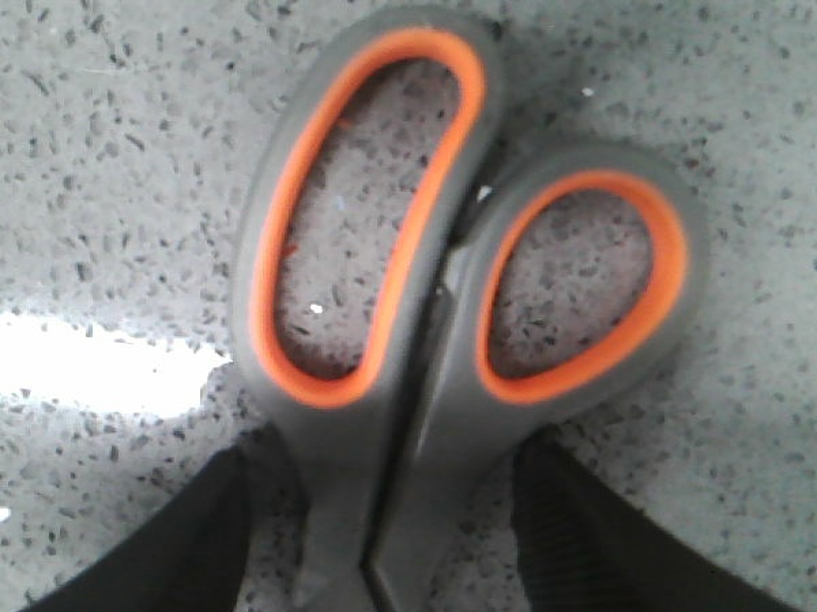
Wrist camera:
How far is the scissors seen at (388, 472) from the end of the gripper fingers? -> The separation between the fingertips and the scissors seen at (388, 472) measures 0.4 cm.
